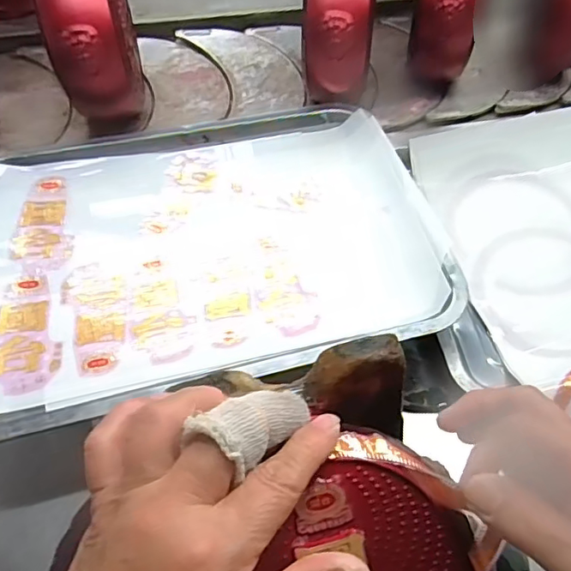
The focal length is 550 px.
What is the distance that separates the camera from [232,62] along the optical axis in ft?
1.992

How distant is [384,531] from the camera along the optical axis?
9.44 inches

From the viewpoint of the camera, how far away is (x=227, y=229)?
449 mm

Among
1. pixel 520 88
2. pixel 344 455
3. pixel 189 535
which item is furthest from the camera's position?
pixel 520 88

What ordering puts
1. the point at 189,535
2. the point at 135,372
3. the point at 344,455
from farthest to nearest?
1. the point at 135,372
2. the point at 344,455
3. the point at 189,535

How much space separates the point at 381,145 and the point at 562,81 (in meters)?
0.272

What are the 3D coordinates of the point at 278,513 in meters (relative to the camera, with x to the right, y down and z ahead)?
(-0.003, 0.087, 0.208)

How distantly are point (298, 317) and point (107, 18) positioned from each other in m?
0.281

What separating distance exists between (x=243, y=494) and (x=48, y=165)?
1.233 ft

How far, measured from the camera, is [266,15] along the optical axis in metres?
0.640

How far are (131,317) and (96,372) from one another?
0.046 m

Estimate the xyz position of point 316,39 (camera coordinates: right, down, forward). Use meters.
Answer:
(0.028, -0.208, 0.482)

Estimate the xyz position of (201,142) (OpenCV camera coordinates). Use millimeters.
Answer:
(-71, -123, 502)

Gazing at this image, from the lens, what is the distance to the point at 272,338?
1.265 feet

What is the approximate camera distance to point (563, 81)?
1.930ft

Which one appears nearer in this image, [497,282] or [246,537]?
[246,537]

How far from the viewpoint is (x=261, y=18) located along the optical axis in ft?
2.102

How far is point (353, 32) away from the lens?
46.7cm

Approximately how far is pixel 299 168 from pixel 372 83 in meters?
0.173

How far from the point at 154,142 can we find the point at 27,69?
0.666 ft

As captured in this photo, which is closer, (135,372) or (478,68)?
(135,372)

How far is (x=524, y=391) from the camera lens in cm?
26.1
